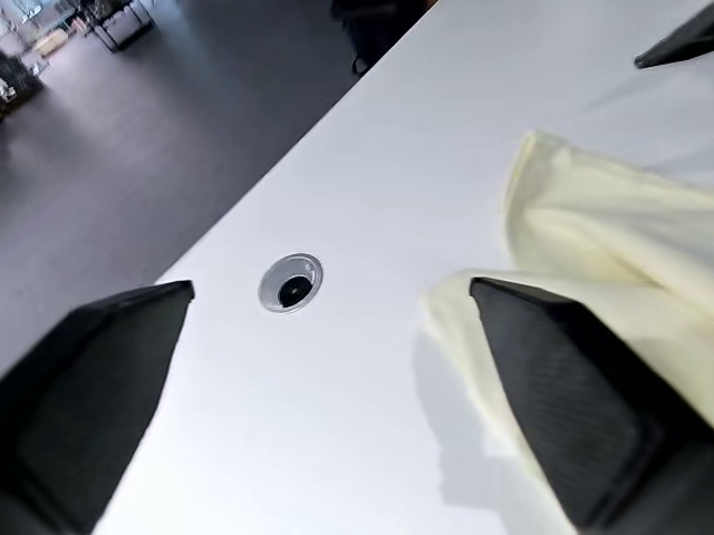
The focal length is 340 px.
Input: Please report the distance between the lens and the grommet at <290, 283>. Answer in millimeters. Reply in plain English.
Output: The photo places the grommet at <290, 283> at a depth of 294 millimetres.
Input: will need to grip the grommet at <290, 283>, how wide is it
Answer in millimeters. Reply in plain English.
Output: Width-wise, the grommet at <290, 283> comes in at 61 millimetres.
